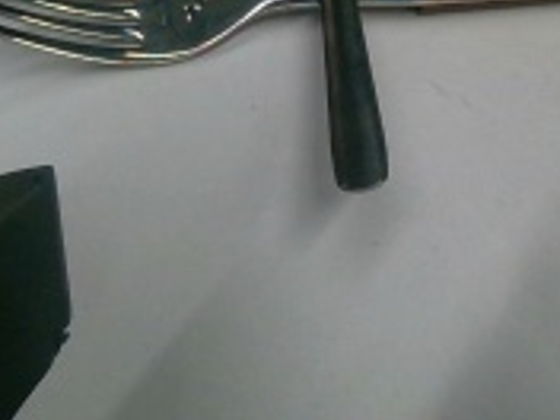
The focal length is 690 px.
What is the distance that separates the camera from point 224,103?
0.489 feet

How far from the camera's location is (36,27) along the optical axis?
15.1 cm

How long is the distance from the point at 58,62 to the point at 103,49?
10 millimetres

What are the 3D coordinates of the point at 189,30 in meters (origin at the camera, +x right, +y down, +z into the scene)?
(-0.020, -0.040, 0.154)

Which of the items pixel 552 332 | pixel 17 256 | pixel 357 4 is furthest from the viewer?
pixel 357 4

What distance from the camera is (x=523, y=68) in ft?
0.519

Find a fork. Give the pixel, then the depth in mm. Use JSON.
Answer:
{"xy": [93, 14], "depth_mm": 153}

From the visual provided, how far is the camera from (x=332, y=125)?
13.3cm

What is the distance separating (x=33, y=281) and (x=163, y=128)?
0.071 m

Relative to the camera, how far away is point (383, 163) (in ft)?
0.409

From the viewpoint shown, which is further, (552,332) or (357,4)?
(357,4)

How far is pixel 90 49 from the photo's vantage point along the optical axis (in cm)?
15.0

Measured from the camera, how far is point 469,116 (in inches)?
5.93

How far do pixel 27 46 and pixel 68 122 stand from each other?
0.91 inches

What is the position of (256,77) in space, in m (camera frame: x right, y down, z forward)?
(-0.005, -0.030, 0.153)

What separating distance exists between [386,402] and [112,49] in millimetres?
92

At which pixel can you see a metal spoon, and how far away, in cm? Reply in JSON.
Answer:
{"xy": [345, 49], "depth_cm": 14.1}

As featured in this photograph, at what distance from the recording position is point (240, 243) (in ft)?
0.439

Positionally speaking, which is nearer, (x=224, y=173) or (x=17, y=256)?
(x=17, y=256)
